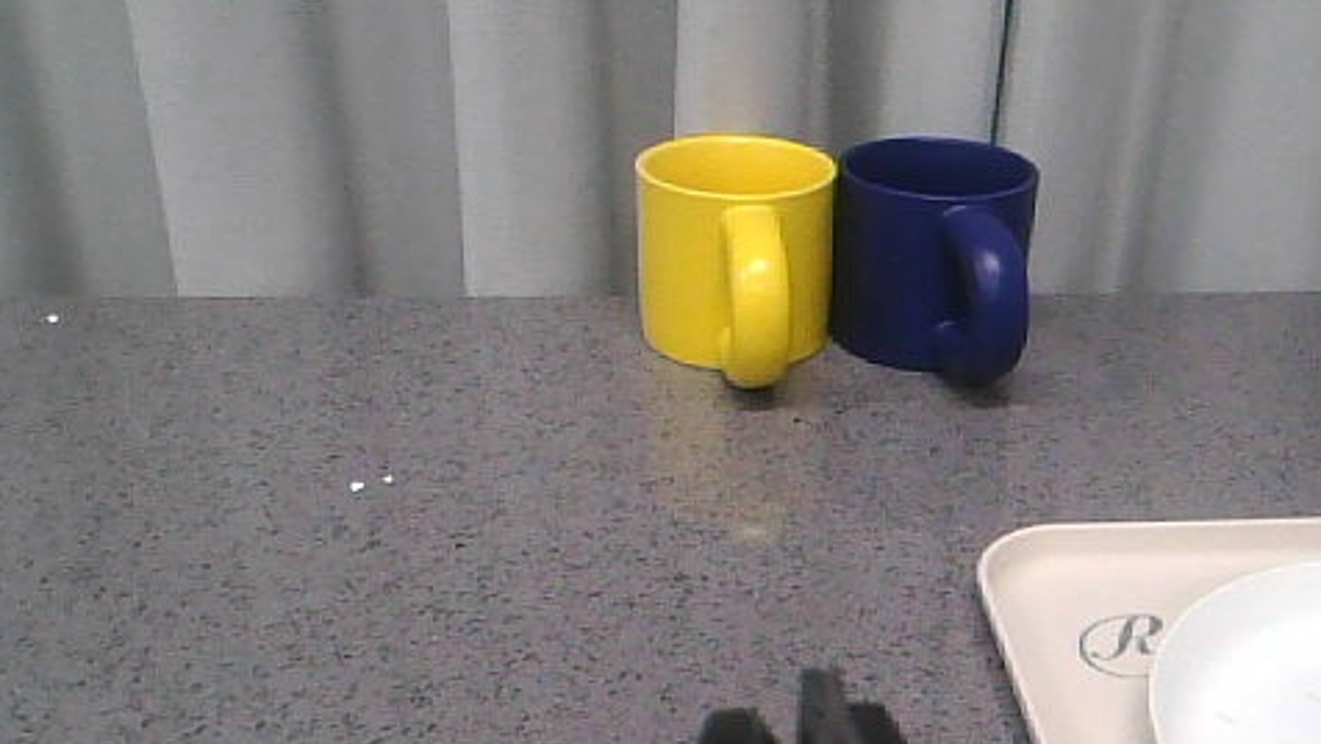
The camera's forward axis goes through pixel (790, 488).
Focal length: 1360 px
- Tell me the x, y and z of the yellow mug as seen from the camera, in centimetres, with x right, y down, z forward.
= [-2.2, -11.6, 55.8]
